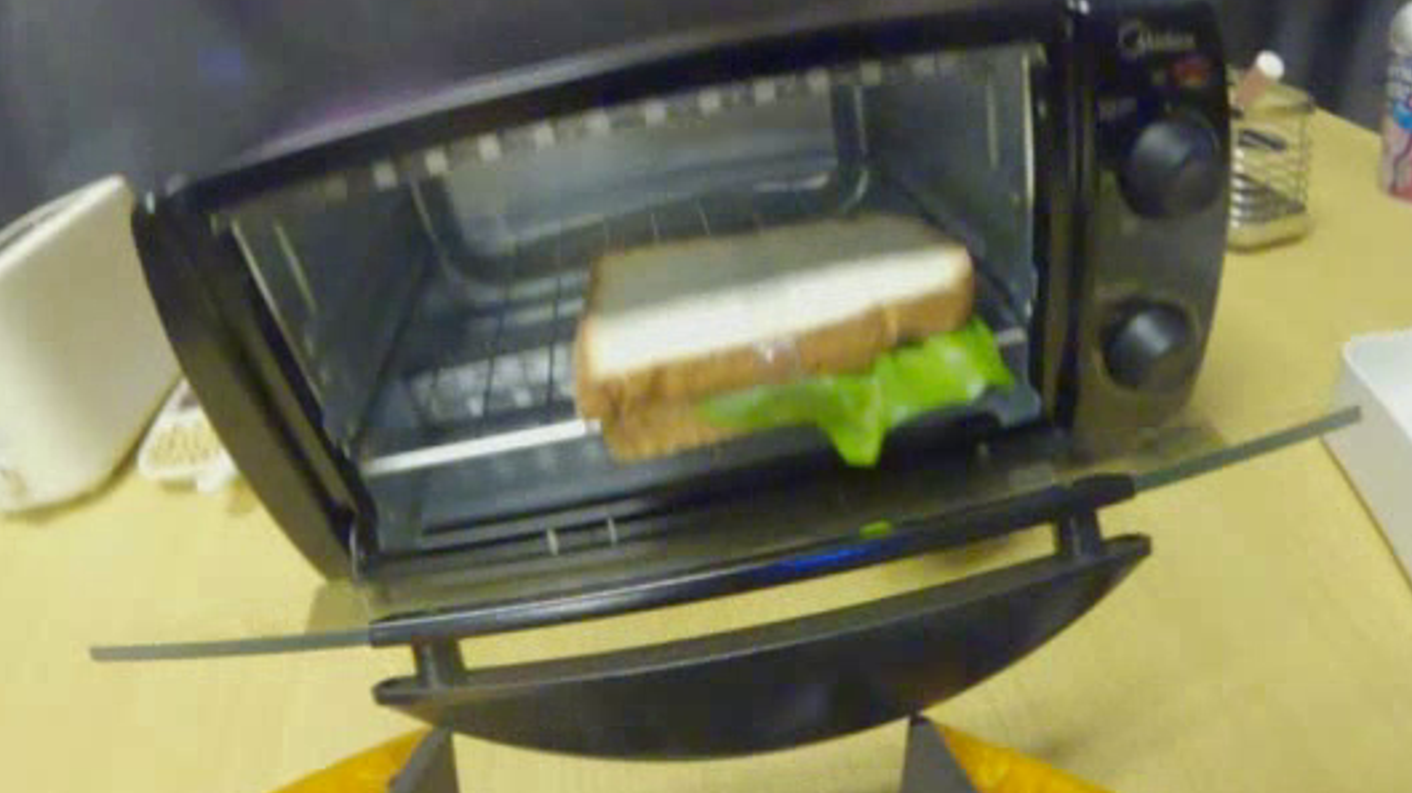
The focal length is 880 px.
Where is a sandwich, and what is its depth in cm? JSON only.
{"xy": [780, 327], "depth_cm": 24.0}
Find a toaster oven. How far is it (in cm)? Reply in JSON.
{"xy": [377, 260], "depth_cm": 34.0}
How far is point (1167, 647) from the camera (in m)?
0.24
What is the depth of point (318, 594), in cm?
33.6
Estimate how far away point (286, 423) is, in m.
0.27
